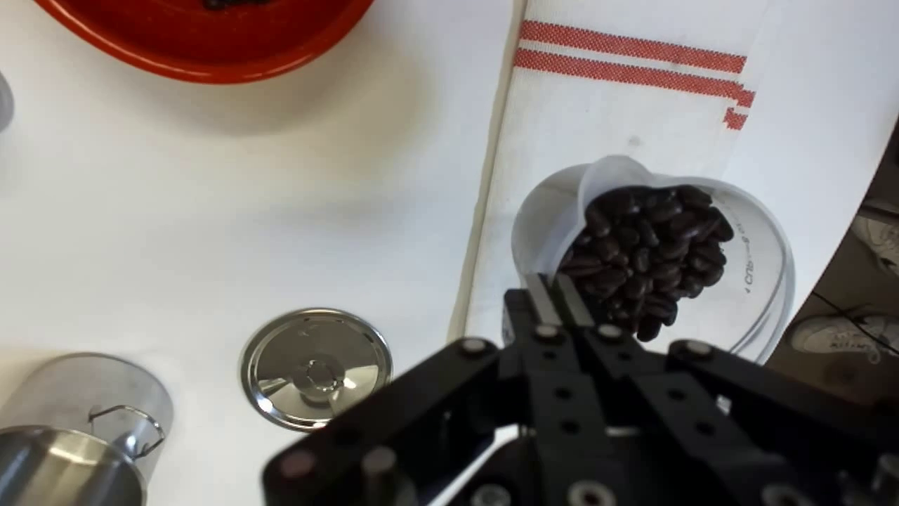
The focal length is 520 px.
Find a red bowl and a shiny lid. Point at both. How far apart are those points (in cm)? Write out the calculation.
Red bowl: at (244, 43), depth: about 24.7 cm
Shiny lid: at (317, 362), depth: about 33.4 cm
Gap across the image: about 17.2 cm
Depth gap = 33.4 - 24.7 = 8.7 cm
Distance = sqrt(gap across the image^2 + depth gap^2) = sqrt(17.2^2 + 8.7^2) = 19.3 cm
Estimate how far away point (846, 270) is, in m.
1.264
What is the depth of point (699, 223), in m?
0.186
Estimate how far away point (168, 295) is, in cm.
30.2
